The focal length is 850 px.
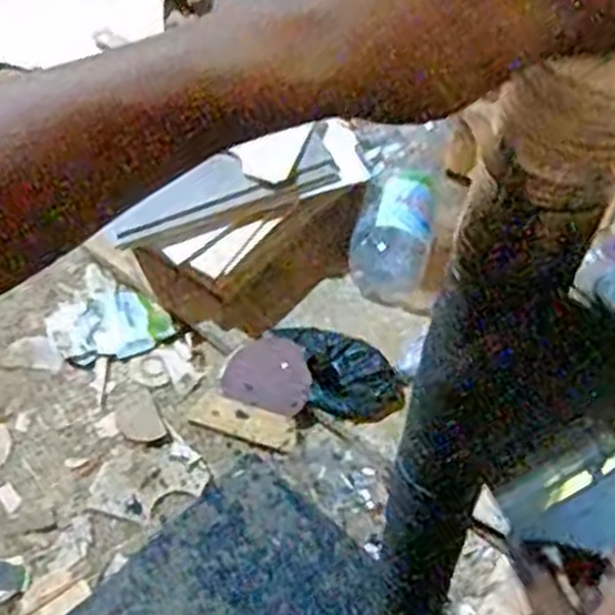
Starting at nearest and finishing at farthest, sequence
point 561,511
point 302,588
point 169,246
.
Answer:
point 561,511
point 302,588
point 169,246

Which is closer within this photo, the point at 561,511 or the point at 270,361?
the point at 561,511

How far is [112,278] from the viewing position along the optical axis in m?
0.96

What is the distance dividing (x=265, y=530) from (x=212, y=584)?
72mm

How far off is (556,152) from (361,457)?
1.945 feet

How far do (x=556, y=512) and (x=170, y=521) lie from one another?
558mm

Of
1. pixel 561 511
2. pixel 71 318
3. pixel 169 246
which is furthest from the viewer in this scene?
pixel 71 318

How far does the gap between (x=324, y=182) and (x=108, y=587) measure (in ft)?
1.56

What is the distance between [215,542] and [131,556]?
0.266 ft

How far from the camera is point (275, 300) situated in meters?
0.96

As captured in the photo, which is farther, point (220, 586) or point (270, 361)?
point (270, 361)

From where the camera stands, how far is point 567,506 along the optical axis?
30.9cm

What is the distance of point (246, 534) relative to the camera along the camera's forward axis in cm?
80.0

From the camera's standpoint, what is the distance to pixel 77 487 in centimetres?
82.4

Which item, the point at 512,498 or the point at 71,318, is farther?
the point at 71,318

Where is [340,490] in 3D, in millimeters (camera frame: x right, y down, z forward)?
(31, 185, 843)

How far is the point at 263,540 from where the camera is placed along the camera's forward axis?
79.6 centimetres

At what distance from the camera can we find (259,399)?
88.2cm

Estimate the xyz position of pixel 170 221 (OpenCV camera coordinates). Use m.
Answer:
(-0.140, -0.084, 0.862)

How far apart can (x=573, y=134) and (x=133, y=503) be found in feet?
2.08

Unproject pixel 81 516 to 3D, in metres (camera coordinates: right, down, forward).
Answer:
(-0.221, 0.205, 0.805)

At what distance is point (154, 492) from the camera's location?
82.5cm

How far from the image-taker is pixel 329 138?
3.204 feet
